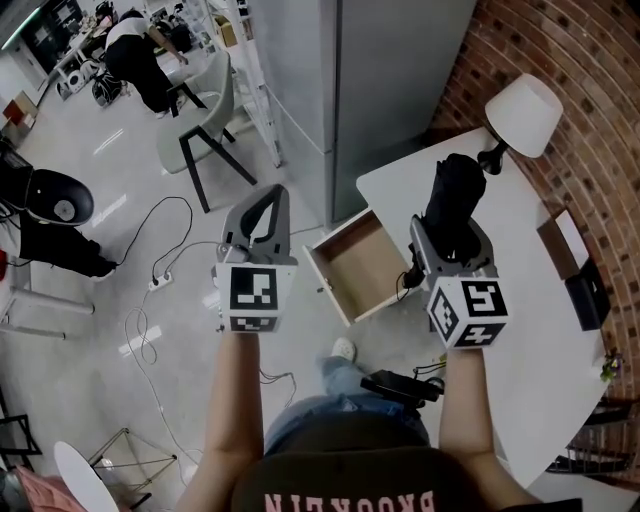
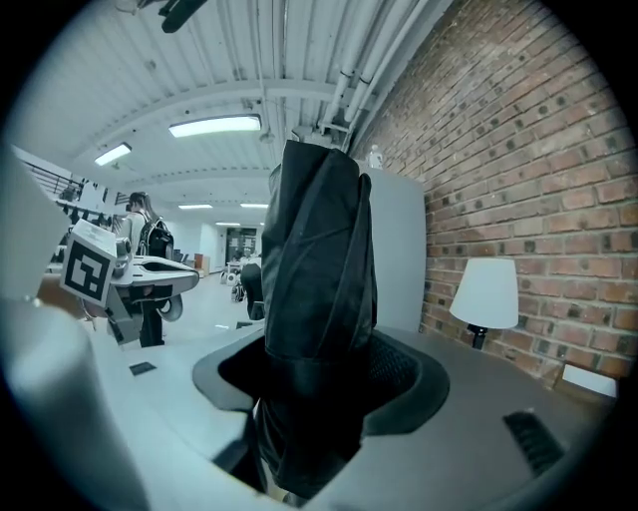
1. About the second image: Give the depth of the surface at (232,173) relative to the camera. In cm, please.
263.8 centimetres
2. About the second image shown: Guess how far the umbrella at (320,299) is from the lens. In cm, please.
7.5 centimetres
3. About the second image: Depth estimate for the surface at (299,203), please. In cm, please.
7.9 centimetres
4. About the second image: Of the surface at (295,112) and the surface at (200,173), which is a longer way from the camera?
The surface at (200,173)
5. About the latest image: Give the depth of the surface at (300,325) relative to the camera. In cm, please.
7.3 centimetres
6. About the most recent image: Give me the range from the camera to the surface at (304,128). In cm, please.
160.6 centimetres
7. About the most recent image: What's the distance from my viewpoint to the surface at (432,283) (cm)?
64.0 centimetres
